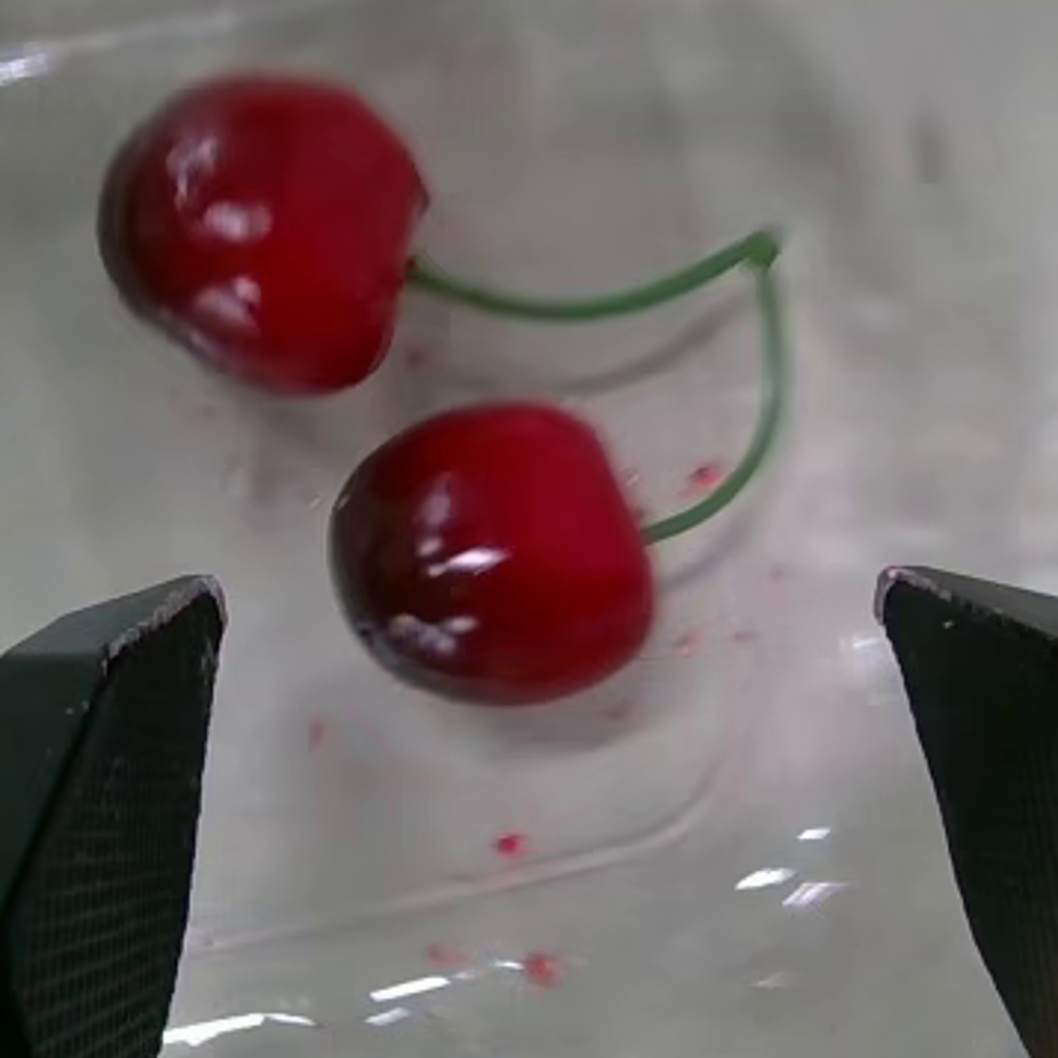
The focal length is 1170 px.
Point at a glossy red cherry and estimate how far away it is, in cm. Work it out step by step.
Position in the image: (262, 205)
Endpoints: (105, 186), (403, 263)
Apparent size = sqrt((403 - 105)^2 + (263 - 186)^2) = 308 px
True size: about 2.9 cm
Depth = focal length * true size / apparent size = 1170 * 2.9 / 308 = 11.0 cm
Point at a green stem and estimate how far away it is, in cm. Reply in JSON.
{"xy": [757, 250], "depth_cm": 12.3}
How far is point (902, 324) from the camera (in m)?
0.122
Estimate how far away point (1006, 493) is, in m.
0.125
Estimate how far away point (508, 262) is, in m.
0.123
